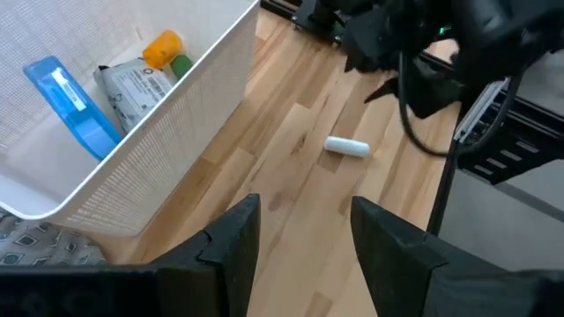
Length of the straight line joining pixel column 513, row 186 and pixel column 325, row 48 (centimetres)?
164.3 cm.

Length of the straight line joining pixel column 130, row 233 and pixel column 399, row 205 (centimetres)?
44.0 cm.

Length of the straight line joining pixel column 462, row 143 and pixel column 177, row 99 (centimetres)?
56.1 cm.

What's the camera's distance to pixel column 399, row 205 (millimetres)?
511 mm.

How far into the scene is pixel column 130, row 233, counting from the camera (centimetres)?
40.4 cm.

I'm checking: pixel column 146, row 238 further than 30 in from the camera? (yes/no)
No.

